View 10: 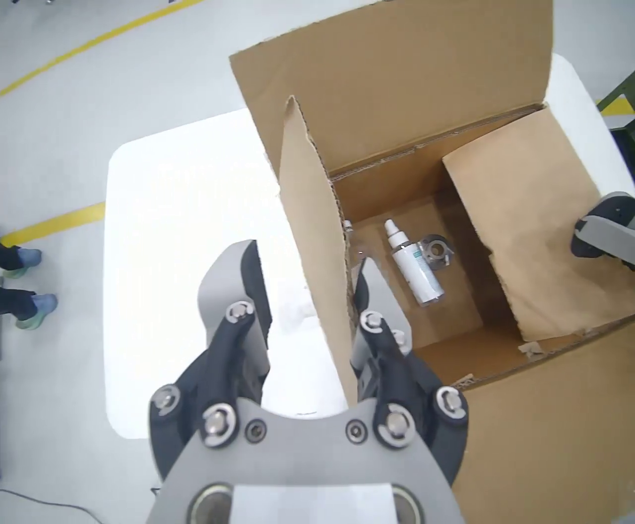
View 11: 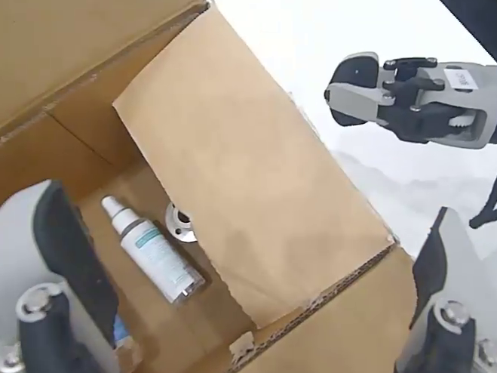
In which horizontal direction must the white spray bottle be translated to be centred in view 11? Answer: Right.
